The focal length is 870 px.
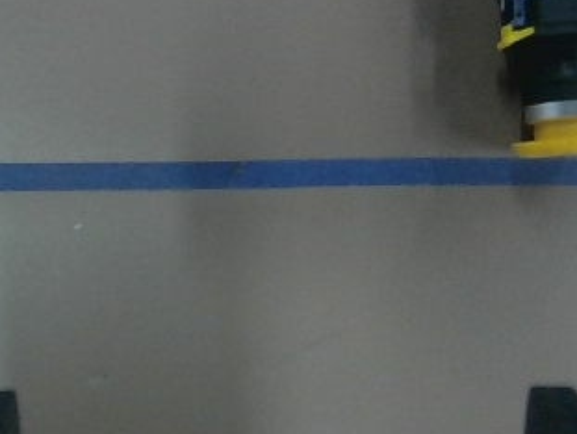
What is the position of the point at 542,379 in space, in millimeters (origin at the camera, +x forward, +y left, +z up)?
(336, -95, -61)

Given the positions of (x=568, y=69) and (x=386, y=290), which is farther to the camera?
(x=386, y=290)

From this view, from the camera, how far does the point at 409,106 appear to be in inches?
12.51

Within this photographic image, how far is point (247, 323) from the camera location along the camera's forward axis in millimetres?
316

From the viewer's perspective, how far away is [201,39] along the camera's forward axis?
0.995 ft

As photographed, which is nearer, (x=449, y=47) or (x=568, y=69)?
(x=568, y=69)

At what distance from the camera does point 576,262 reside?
333 millimetres

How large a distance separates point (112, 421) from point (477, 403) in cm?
13.6

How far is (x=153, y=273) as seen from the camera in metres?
0.309

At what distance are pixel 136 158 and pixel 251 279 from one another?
0.060 metres

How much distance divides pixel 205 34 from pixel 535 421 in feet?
0.655

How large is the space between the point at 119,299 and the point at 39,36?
9.7 centimetres

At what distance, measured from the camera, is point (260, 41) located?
30.7cm

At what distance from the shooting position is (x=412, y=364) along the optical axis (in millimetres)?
327

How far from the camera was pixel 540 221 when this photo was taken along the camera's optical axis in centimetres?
33.0

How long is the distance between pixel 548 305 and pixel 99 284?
166 mm

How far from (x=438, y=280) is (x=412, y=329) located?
0.020 meters

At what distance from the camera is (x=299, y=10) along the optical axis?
1.010ft

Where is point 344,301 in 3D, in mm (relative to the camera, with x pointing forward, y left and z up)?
(321, -20, -31)

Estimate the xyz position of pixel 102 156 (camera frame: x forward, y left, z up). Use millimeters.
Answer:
(302, 65, 21)
